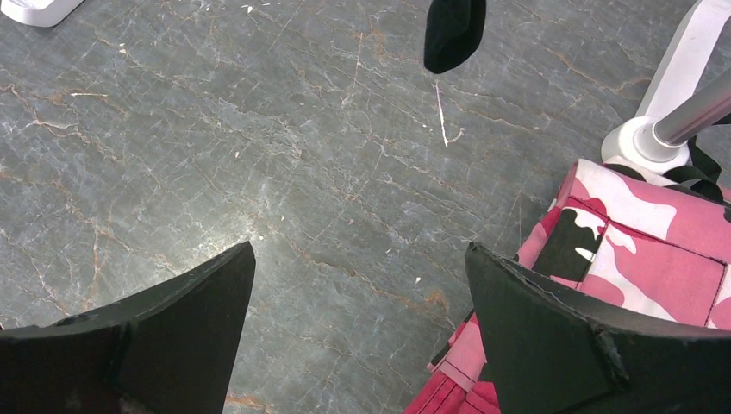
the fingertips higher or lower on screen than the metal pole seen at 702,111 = lower
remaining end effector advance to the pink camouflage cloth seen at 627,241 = 60 millimeters
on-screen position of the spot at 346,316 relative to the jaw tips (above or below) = below
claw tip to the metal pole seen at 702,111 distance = 272 millimeters
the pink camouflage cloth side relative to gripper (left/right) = right
